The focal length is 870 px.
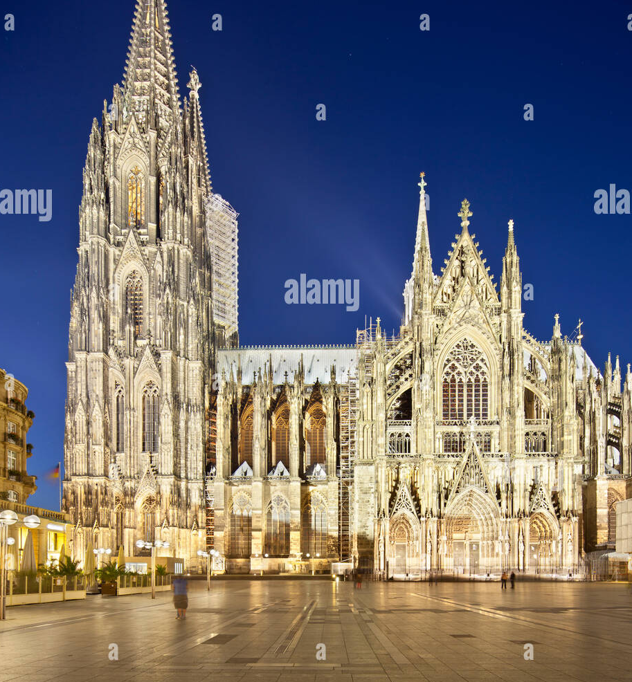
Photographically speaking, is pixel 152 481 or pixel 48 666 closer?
pixel 48 666

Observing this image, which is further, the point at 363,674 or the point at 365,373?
the point at 365,373

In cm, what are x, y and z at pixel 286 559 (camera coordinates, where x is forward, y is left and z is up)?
(8034, 272, -2002)

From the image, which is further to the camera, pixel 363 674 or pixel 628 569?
pixel 628 569

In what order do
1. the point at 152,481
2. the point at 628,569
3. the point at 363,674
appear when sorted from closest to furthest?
the point at 363,674, the point at 628,569, the point at 152,481

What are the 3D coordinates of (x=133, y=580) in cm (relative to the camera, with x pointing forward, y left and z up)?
(4923, 1018, -1341)

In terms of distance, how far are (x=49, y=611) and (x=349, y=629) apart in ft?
42.7

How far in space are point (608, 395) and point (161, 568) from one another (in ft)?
124

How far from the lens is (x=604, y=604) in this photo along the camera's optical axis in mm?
34243

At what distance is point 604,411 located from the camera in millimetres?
69648

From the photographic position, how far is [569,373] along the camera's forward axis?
68674 mm

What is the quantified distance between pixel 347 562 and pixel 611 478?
74.4 feet

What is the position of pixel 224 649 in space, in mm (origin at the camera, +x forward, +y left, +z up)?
(18069, 1873, -6323)

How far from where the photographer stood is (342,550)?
7972 centimetres

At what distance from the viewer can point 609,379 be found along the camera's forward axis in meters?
70.7

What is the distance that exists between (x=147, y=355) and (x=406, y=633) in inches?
2376

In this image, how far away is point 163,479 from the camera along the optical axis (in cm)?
7639

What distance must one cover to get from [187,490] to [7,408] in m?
20.1

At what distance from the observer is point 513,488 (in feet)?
219

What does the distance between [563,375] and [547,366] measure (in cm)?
180

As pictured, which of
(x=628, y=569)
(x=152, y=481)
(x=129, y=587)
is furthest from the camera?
(x=152, y=481)

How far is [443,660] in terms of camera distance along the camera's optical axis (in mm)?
15701

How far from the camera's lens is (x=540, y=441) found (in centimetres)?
6991
